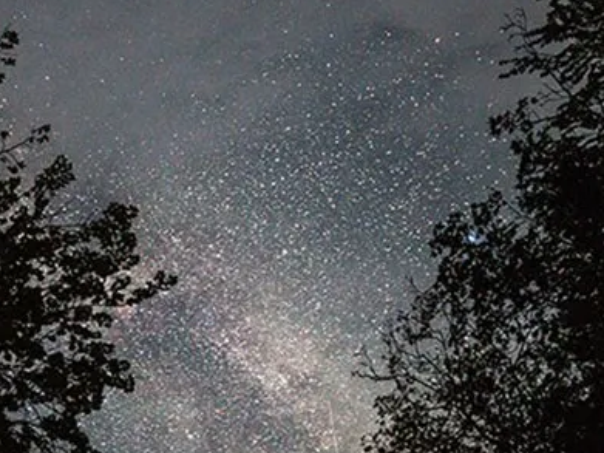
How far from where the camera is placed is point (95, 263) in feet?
40.4

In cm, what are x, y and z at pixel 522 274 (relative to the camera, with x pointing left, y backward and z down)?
(-268, -1334, 59)

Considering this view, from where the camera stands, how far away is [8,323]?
11.2 metres

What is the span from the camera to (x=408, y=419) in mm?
15677

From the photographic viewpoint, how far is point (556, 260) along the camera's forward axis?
12908mm

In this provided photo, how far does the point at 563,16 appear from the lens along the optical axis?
12.0m

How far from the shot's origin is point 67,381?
37.9 ft

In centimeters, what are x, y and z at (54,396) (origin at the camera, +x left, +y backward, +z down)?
(266, -1145, 183)

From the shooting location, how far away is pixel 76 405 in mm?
11545

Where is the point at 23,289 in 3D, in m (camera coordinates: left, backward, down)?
(3.02, -11.59, 0.69)

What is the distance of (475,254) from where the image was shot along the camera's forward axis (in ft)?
45.3

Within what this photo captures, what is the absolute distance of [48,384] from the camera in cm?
1143
